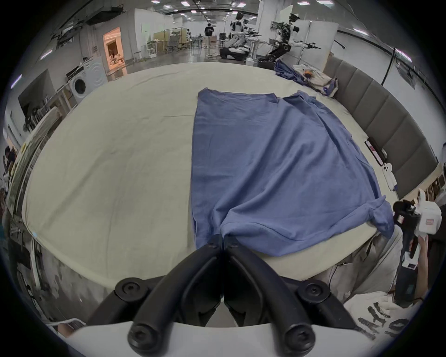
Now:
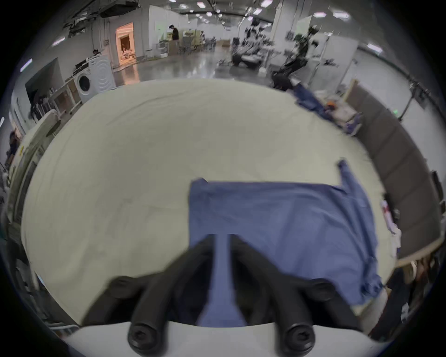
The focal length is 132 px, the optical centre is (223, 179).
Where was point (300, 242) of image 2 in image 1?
[278, 129]
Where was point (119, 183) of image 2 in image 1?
[142, 111]
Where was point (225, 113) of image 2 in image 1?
[216, 77]
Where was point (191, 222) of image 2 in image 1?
[196, 116]
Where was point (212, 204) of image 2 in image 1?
[210, 109]
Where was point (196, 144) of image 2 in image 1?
[197, 90]
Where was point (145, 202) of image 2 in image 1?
[163, 113]
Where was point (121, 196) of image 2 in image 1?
[144, 115]
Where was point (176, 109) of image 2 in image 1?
[180, 78]
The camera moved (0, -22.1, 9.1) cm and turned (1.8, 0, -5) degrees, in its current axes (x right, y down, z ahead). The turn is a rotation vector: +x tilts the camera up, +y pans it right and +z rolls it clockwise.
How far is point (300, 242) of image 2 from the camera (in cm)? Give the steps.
In image 1: (278, 129)
Lens distortion: too large to triangulate
Depth by eye ≈ 20.6 cm
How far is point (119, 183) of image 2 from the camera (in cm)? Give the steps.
In image 1: (142, 111)
Lens distortion: too large to triangulate
Depth by eye ≈ 22.7 cm
